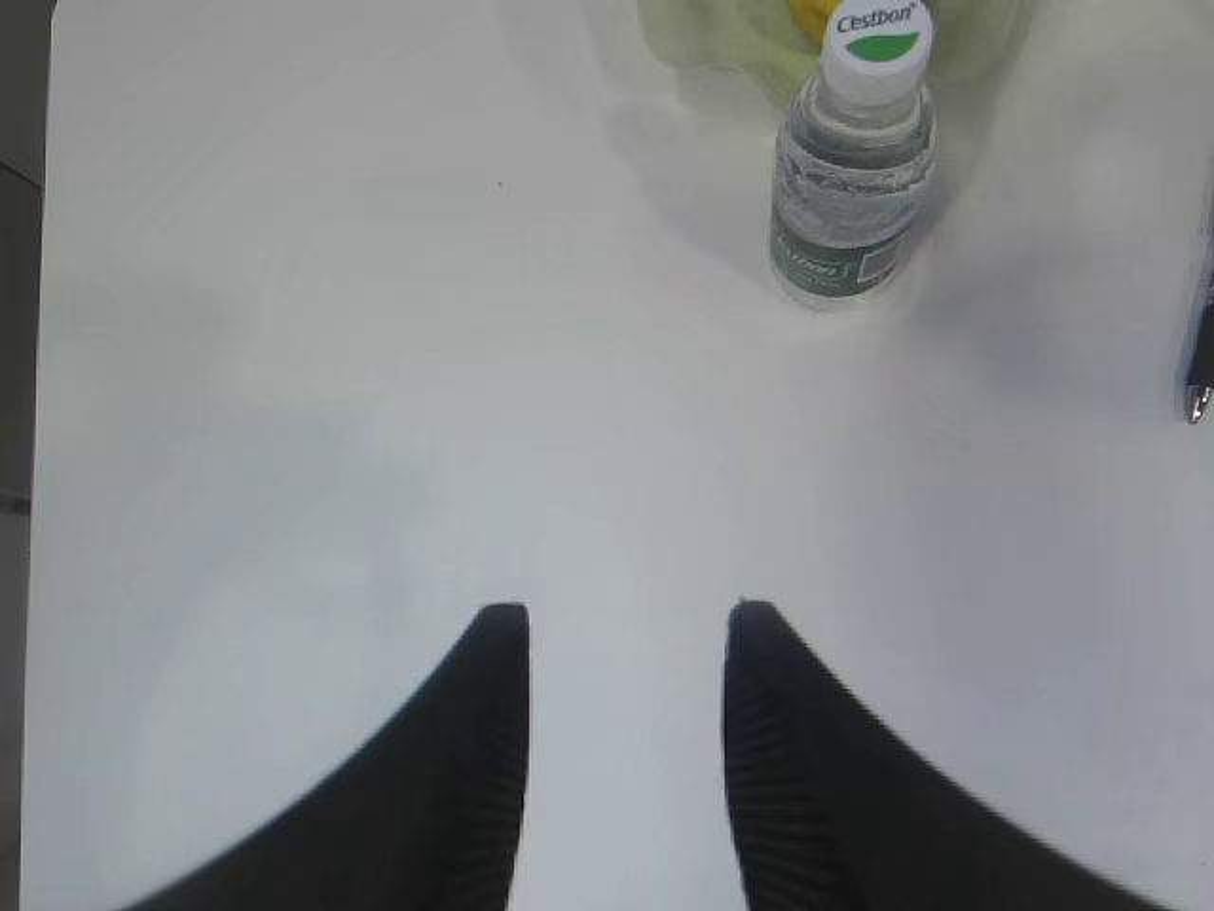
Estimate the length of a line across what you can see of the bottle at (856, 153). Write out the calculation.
Physical size ≈ 5.5 cm
Edges: (776, 150), (933, 157)
Size in pixels = sqrt((933 - 776)^2 + (157 - 150)^2) = 157 px
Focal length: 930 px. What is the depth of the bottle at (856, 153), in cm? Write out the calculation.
Distance from the camera = focal length * physical size / size in pixels = 930 * 5.5 / 157 = 32.6 cm
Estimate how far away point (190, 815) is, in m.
0.440
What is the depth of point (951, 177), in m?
0.451
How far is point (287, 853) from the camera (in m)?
0.067
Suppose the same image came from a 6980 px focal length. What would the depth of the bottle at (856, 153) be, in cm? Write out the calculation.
Distance from the camera = focal length * physical size / size in pixels = 6980 * 5.5 / 157 = 244.5 cm
